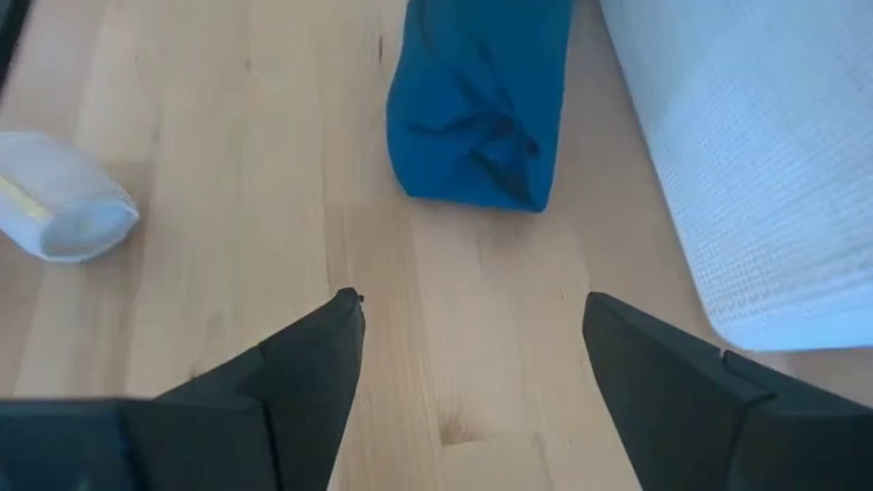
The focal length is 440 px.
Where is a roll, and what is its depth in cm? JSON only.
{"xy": [62, 198], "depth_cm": 19.6}
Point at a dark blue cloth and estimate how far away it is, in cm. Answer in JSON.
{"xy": [476, 101], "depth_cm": 20.8}
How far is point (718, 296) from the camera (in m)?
0.23
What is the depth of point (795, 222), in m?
0.18
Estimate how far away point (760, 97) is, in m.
0.20
